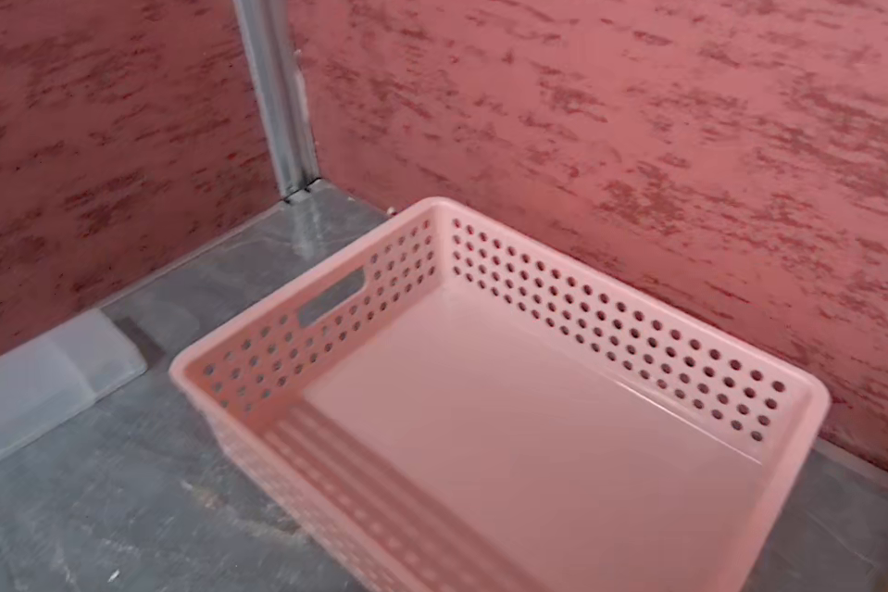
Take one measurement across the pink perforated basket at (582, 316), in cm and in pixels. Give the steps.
Actual size ~ 34.5 cm
Opposite edges: (230, 320), (749, 572)
Size in pixels = sqrt((749 - 230)**2 + (572 - 320)**2) = 577 px
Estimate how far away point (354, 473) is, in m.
0.434
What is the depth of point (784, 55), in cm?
36.7
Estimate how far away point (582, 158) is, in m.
0.497
